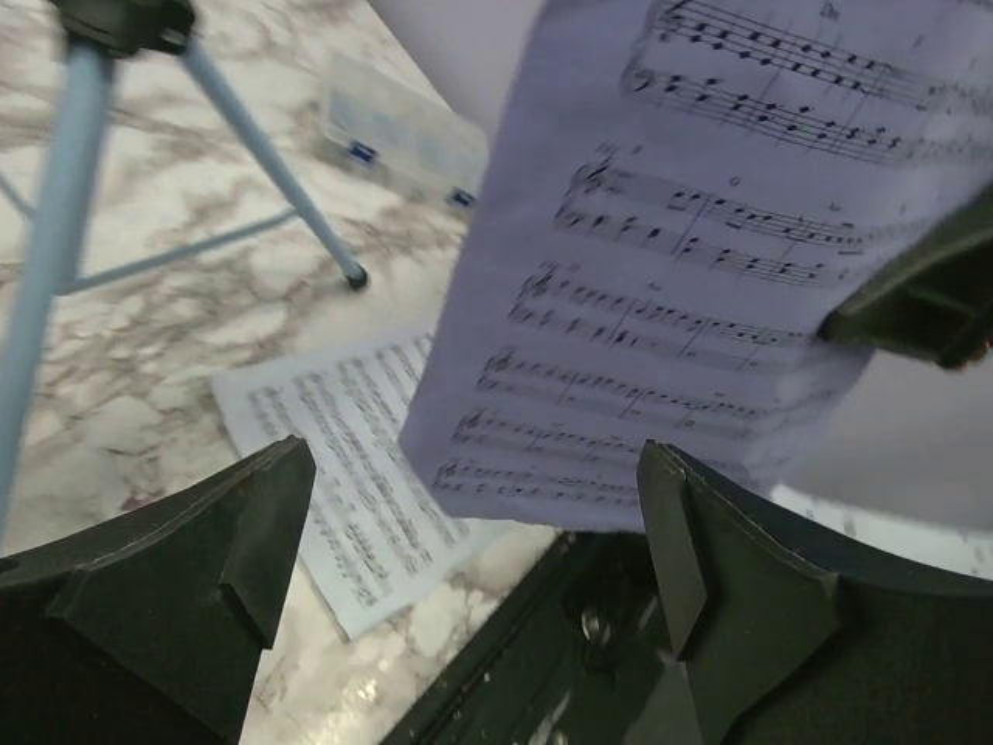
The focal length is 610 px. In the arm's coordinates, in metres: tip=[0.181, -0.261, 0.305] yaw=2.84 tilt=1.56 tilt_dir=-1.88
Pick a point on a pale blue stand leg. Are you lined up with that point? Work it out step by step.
Pale blue stand leg: pixel (59, 210)
Where the gripper would land, going straight down: (187, 684)
Gap right in the picture ~ -0.126 m
Gap up in the picture ~ 0.113 m
Picture right, in the arm's axes = (cos(yaw), sin(yaw)) = (cos(2.84), sin(2.84)) = (-0.955, 0.297)
Picture up, in the arm's axes = (-sin(yaw), cos(yaw)) = (-0.297, -0.955)
Move = gap right * picture right + gap up * picture up = -0.126 * (-0.955, 0.297) + 0.113 * (-0.297, -0.955) = (0.087, -0.145) m
Target = tip + move = (0.181, -0.261) + (0.087, -0.145) = (0.268, -0.406) m
Distance to move = sqrt(0.087**2 + (-0.145)**2) = 0.169 m
Lined up (within 0.02 m)? 0.169 >= 0.02, so no
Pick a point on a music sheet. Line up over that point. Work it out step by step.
Music sheet: pixel (711, 166)
Where the gripper would land, going straight down: (187, 684)
Gap right in the picture ~ 0.021 m
Gap up in the picture ~ 0.054 m
Picture right, in the arm's axes = (cos(yaw), sin(yaw)) = (cos(2.84), sin(2.84)) = (-0.955, 0.297)
Picture up, in the arm's axes = (-sin(yaw), cos(yaw)) = (-0.297, -0.955)
Move = gap right * picture right + gap up * picture up = 0.021 * (-0.955, 0.297) + 0.054 * (-0.297, -0.955) = (-0.036, -0.045) m
Target = tip + move = (0.181, -0.261) + (-0.036, -0.045) = (0.145, -0.306) m
Distance to move = sqrt((-0.036)**2 + (-0.045)**2) = 0.058 m
Lined up before the move (within 0.02 m)? 0.058 >= 0.02, so no
